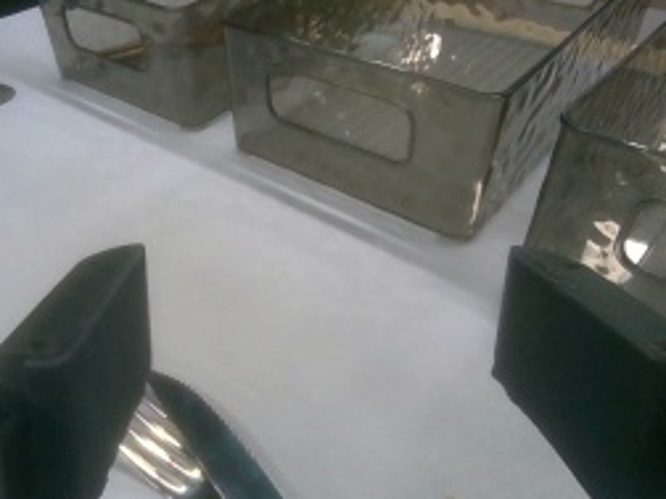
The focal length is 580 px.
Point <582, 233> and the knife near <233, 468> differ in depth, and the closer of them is the knife near <233, 468>.
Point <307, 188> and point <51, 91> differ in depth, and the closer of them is point <307, 188>.
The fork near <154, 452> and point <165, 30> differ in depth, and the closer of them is the fork near <154, 452>.
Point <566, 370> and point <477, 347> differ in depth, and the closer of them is point <566, 370>.
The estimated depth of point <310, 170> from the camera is 12.1 in.
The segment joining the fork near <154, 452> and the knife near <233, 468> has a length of 1.3 in.
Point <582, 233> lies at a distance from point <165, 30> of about 9.3 in.
